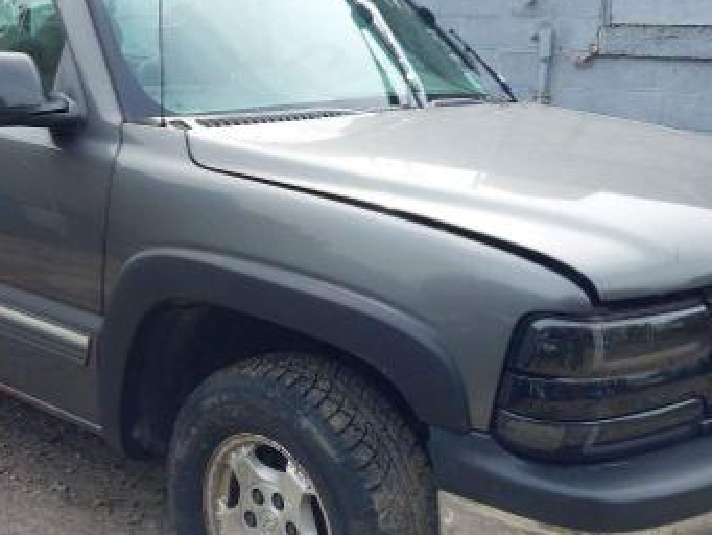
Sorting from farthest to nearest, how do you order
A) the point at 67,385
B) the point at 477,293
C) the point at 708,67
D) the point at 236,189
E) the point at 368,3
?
the point at 708,67 → the point at 368,3 → the point at 67,385 → the point at 236,189 → the point at 477,293

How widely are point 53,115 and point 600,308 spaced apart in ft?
5.04

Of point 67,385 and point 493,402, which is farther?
point 67,385

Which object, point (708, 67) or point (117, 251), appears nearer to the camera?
point (117, 251)

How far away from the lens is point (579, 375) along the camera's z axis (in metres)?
2.17

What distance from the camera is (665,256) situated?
2.28m

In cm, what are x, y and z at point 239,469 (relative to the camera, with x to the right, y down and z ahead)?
(-29, 51, 271)

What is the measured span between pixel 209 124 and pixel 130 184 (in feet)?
0.92

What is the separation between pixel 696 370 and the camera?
7.64 ft

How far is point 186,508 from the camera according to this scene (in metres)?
2.83

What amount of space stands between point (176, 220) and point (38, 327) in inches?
27.9

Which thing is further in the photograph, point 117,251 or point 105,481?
point 105,481

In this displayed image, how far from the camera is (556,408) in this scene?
2181 mm

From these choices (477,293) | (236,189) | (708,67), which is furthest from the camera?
(708,67)

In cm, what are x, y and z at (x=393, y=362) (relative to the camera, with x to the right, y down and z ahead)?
(8, 20, 229)

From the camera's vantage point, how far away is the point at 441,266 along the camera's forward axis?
224 cm

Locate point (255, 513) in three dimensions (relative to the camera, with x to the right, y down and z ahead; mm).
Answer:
(-251, 614, 2692)

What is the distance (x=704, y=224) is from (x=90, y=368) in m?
1.65

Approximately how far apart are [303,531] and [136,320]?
27.5 inches

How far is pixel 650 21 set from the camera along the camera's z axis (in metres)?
7.09

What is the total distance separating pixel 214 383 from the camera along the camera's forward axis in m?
2.70

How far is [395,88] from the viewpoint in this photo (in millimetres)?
3386

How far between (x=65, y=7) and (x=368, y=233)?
4.24 ft
